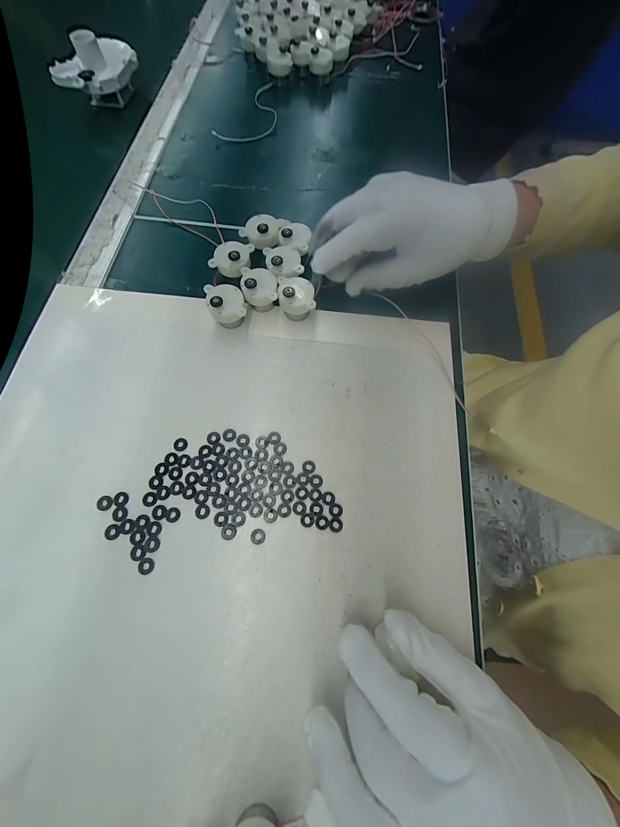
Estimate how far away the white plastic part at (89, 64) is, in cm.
35.4
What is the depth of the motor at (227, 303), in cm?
25.7
